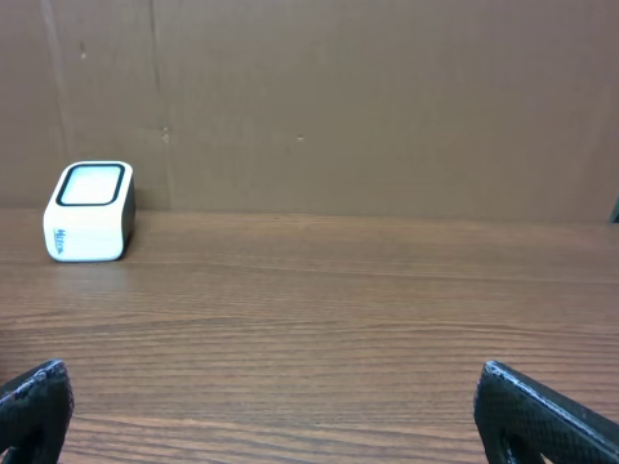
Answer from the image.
### how much left or right till im lined up with the white barcode scanner at x=89, y=212
No need to be exact.
Left by 21 centimeters.

### Tell me the distance between the camera and the white barcode scanner at x=89, y=212. No need to be exact.
49 centimeters.

